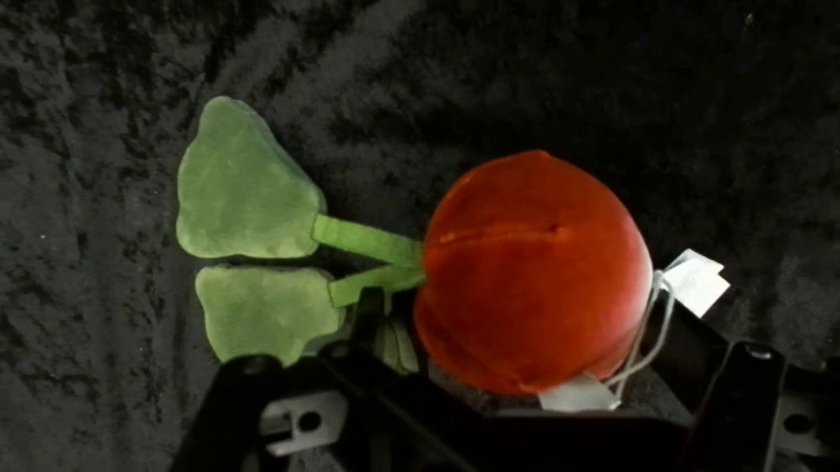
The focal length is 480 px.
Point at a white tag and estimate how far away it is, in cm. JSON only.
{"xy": [697, 283], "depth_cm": 18.8}
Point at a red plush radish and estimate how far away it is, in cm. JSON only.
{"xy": [531, 262], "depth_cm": 13.5}
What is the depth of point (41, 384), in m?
0.250
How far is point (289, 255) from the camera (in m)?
0.196
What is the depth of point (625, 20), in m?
0.179
